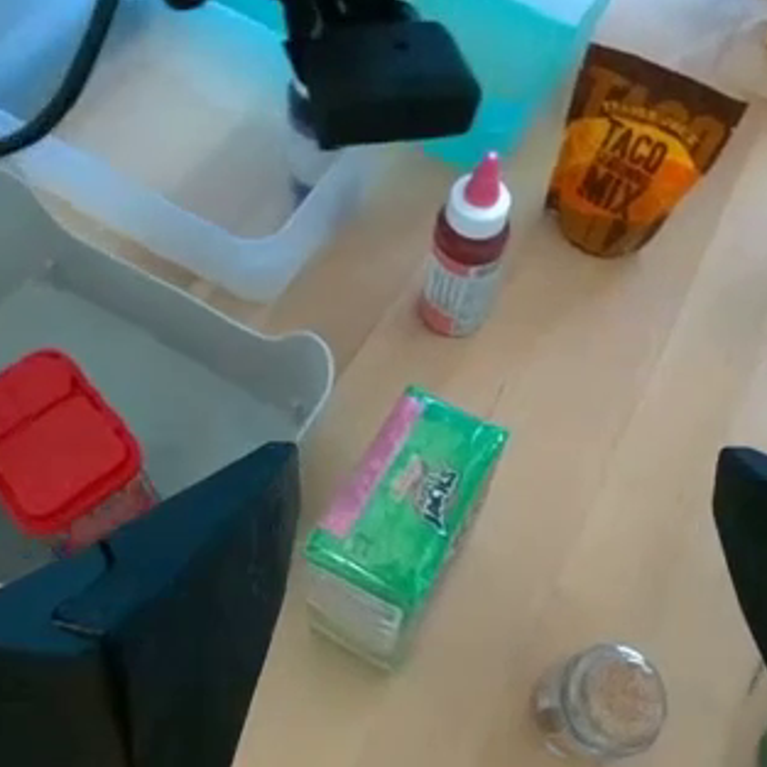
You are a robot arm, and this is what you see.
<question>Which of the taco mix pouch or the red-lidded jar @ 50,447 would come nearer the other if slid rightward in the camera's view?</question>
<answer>the red-lidded jar</answer>
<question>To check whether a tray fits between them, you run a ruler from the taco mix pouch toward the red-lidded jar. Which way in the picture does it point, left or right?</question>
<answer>left</answer>
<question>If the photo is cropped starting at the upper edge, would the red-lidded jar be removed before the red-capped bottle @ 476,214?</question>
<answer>no</answer>
